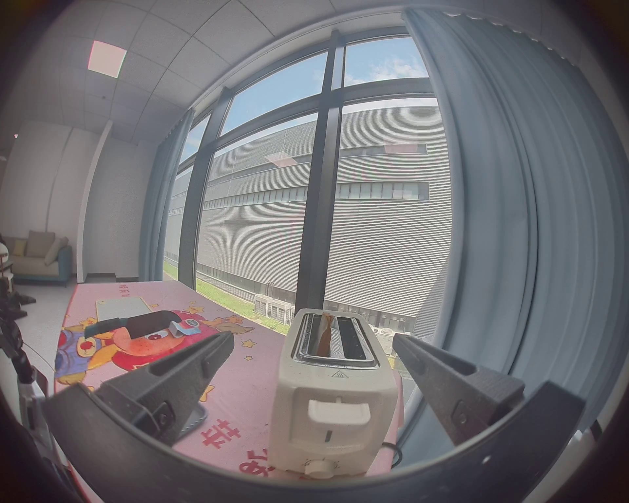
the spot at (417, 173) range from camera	0.66m
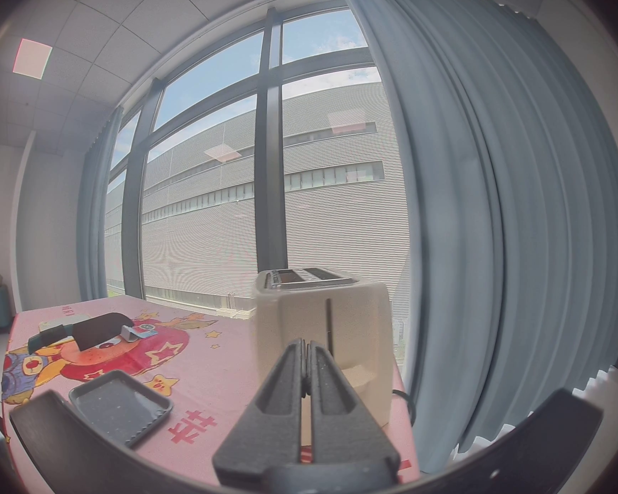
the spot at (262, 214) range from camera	0.78m
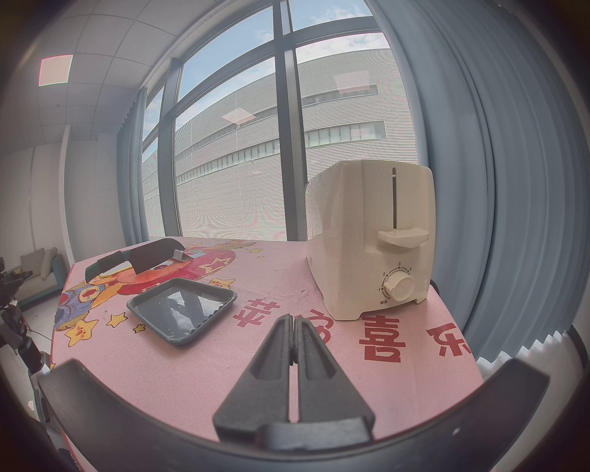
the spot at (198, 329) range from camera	0.13m
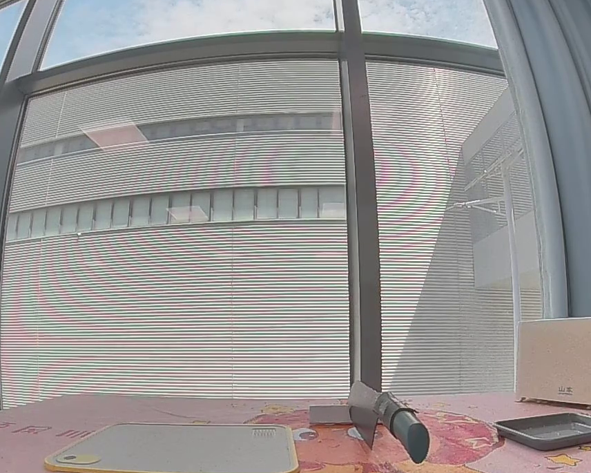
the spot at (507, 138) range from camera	1.31m
